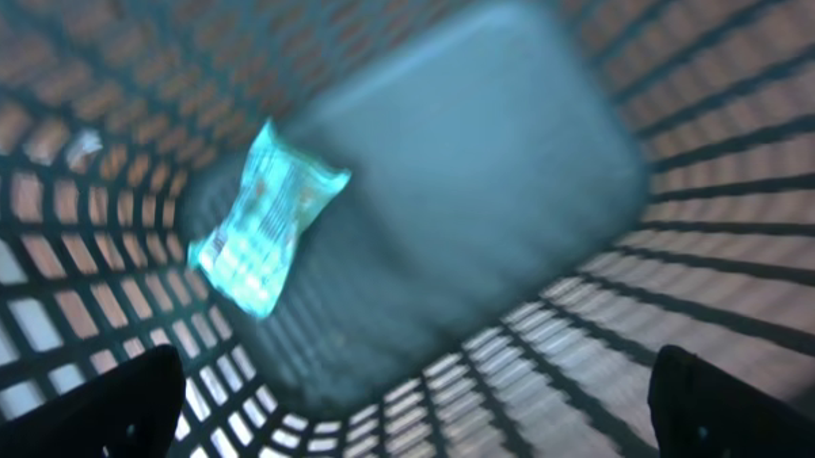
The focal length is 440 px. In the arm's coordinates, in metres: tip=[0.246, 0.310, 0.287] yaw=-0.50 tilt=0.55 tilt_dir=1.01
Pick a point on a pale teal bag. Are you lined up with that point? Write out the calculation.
Pale teal bag: pixel (289, 186)
Where the gripper would land: (396, 285)
Gap right in the image ~ -0.081 m
Gap up in the image ~ 0.075 m
Image right, in the arm's axes = (cos(yaw), sin(yaw)) = (cos(-0.50), sin(-0.50)) = (0.878, -0.479)
Image up, in the arm's axes = (-sin(yaw), cos(yaw)) = (0.479, 0.878)
Move = gap right * image right + gap up * image up = -0.081 * (0.878, -0.479) + 0.075 * (0.479, 0.878) = (-0.035, 0.105) m
Goal = tip + move = (0.246, 0.310) + (-0.035, 0.105) = (0.211, 0.415) m
Length of the move = sqrt((-0.035)**2 + 0.105**2) = 0.111 m
Lined up (within 0.02 m)? 0.111 >= 0.02, so no
